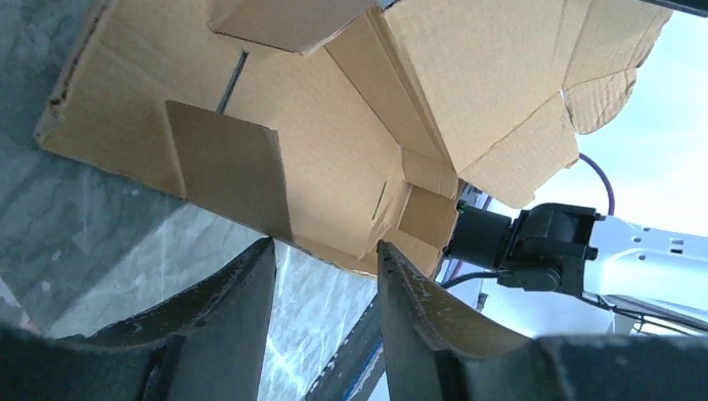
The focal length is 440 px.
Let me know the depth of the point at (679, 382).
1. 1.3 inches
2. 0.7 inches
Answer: 1.
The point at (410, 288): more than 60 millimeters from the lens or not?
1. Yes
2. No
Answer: 1.
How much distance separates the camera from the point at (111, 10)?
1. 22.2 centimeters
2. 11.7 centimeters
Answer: 2.
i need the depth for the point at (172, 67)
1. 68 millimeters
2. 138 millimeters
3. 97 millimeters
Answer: 2.
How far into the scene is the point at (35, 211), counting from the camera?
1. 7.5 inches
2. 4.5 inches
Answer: 2.
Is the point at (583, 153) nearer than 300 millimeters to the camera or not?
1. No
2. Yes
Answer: 1.
